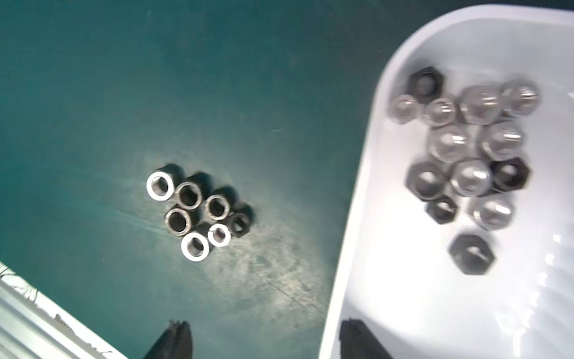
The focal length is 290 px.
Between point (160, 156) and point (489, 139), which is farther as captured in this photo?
point (160, 156)

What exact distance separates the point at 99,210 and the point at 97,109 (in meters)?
0.085

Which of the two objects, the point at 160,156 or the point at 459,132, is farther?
the point at 160,156

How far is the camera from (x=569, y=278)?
0.218 metres

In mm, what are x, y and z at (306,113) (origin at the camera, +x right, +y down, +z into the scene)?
(13, -47, 230)

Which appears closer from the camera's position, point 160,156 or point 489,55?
point 489,55

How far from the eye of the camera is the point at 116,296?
26.1 cm

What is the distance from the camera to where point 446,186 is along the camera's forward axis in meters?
0.223

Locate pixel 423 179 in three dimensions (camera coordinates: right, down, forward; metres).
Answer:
(0.097, 0.000, 0.225)

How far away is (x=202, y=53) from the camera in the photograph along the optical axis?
0.229m

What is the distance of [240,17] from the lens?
0.224 m

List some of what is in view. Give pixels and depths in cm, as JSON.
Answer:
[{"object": "white storage box", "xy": [566, 337], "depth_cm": 21.6}]

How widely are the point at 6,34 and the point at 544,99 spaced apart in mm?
425

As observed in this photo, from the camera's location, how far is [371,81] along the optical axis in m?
0.224

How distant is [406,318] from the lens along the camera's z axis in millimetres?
244

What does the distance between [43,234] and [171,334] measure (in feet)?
0.874

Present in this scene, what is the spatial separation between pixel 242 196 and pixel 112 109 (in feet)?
0.436

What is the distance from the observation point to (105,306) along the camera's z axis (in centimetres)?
26.3
